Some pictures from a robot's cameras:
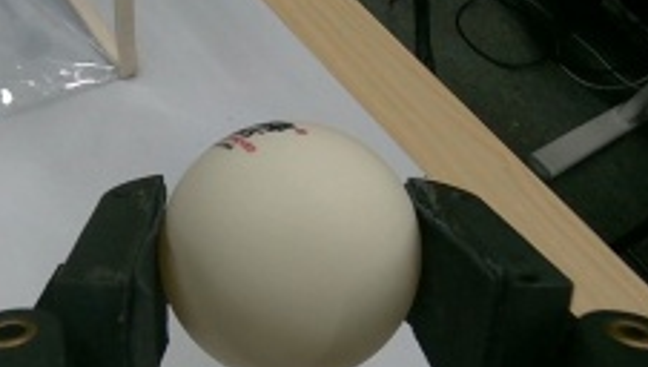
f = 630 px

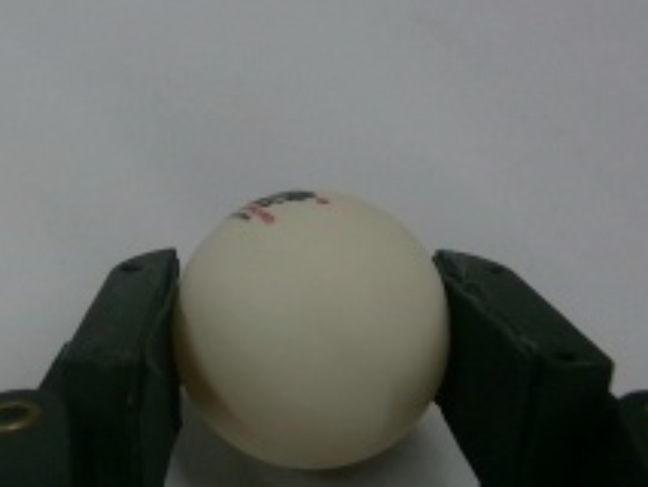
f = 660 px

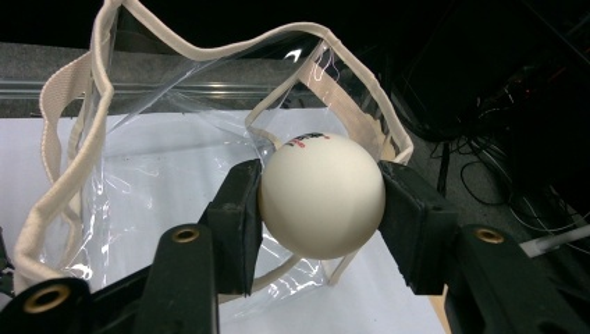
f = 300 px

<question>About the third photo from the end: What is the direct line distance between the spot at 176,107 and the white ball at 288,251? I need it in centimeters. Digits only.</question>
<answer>28.3</answer>
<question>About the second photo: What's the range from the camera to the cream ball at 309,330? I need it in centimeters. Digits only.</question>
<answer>7.1</answer>
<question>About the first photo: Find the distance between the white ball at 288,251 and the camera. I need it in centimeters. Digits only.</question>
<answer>7.8</answer>
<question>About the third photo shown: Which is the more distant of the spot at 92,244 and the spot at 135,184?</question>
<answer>spot at 135,184</answer>
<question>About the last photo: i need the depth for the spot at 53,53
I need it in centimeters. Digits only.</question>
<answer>112.3</answer>
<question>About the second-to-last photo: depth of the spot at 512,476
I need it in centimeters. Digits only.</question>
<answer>7.4</answer>
